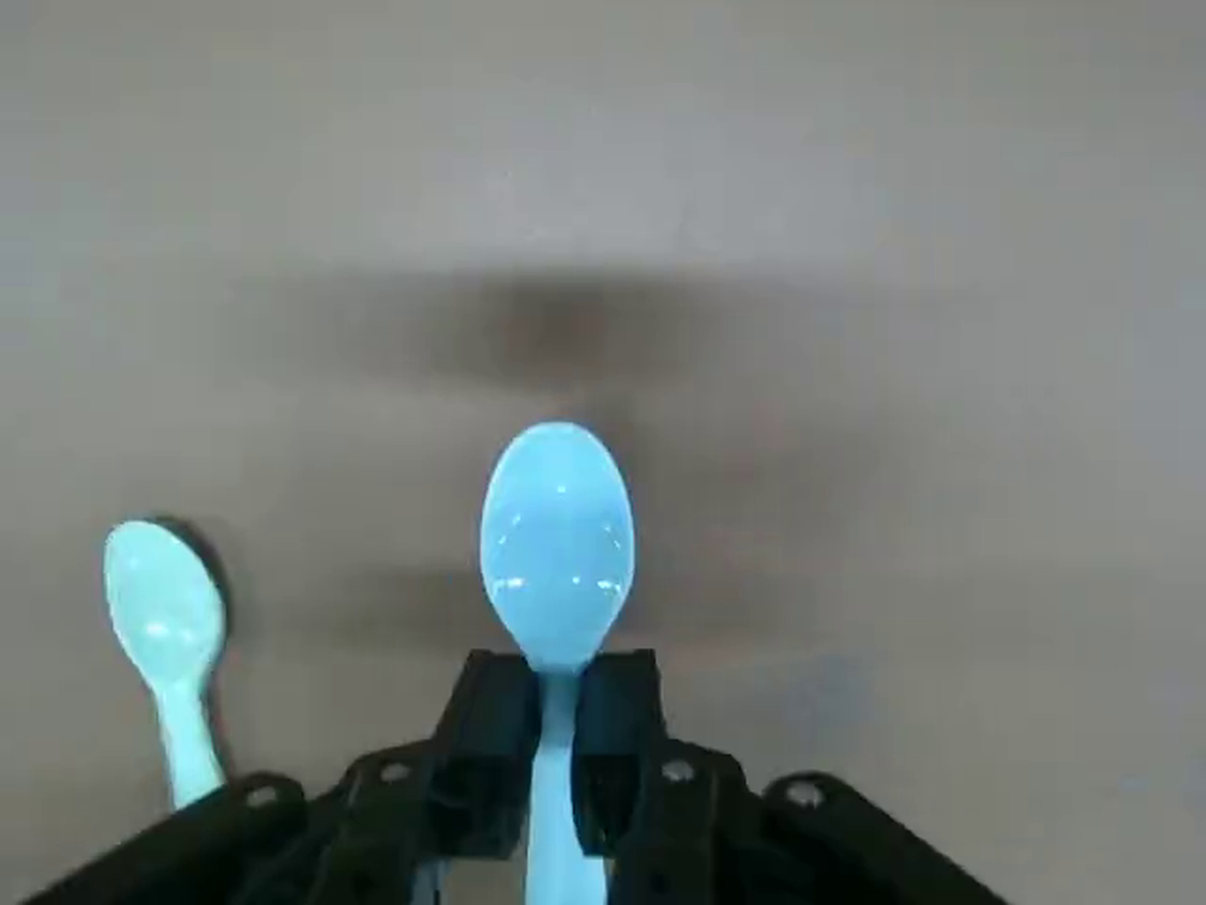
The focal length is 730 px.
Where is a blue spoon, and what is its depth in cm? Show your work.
Location: (164, 602)
Edge pixels: (137, 670), (221, 641)
Size in the image = √((221 − 137)² + (670 − 641)²) = 89 px
True size ≈ 2.7 cm
Depth = focal length × true size ÷ size in the image = 730 × 2.7 ÷ 89 = 22.1 cm
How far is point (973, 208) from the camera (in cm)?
20.7
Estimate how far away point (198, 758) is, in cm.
23.7
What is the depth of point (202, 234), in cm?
20.3
